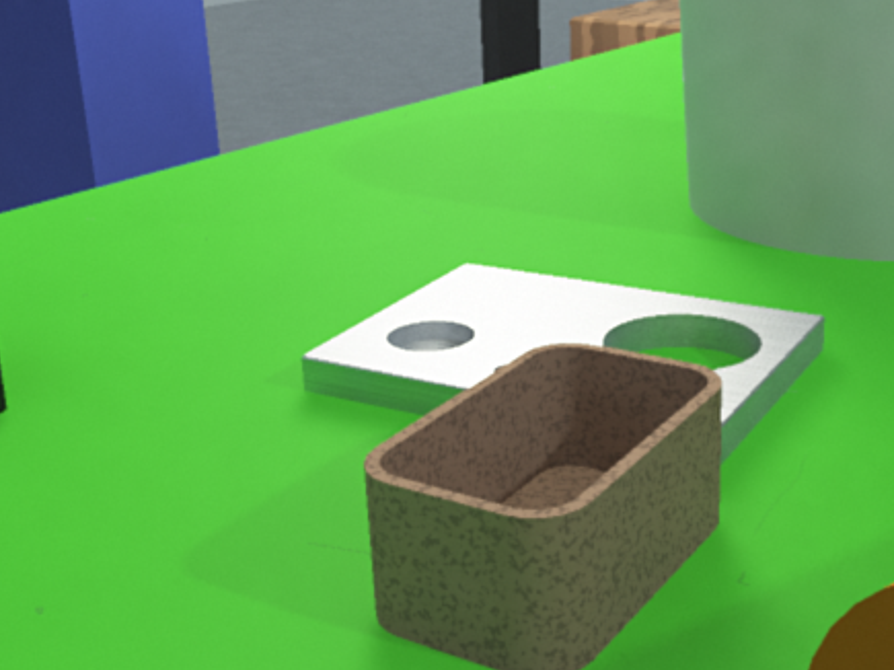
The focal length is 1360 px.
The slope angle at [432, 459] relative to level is 90°.
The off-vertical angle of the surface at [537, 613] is 0°.
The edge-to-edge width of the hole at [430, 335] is 0.02 m.
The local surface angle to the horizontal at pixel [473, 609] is 90°.
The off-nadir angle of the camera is 69°.
